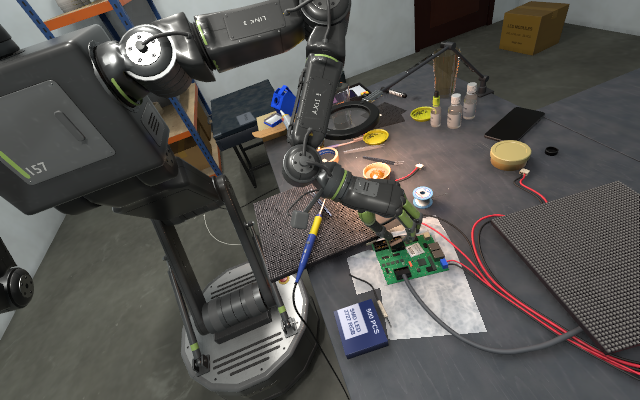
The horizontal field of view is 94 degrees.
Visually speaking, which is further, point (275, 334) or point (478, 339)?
point (275, 334)

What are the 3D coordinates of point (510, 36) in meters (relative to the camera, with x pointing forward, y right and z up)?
(2.629, 1.686, 1.447)

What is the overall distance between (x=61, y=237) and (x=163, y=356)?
1.614 meters

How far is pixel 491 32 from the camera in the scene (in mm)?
3084

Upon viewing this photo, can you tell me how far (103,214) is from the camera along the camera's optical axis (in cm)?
237.3

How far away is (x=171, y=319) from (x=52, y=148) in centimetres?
124.8

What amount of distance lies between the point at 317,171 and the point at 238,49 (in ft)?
0.854

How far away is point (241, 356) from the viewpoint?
3.386ft

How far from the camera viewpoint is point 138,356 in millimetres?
1406

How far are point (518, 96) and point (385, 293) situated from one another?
229.3 centimetres

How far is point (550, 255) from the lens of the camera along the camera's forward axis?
49.2cm

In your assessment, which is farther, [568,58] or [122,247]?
[568,58]

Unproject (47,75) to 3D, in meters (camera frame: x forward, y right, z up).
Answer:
(0.454, -0.416, 0.190)

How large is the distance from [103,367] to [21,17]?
2487 millimetres

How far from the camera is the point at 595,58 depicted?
7.469 feet

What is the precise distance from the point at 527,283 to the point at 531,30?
9.365 ft

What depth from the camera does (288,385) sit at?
1082mm

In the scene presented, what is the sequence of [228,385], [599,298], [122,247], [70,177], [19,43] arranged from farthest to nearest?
[19,43] → [122,247] → [228,385] → [70,177] → [599,298]

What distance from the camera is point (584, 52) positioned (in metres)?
2.375

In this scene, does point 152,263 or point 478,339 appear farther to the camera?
point 152,263

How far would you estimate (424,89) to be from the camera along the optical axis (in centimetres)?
103.8

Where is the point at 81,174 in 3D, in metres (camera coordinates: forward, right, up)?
(0.557, -0.448, 0.048)

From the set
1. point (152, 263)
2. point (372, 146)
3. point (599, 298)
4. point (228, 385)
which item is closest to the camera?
point (599, 298)
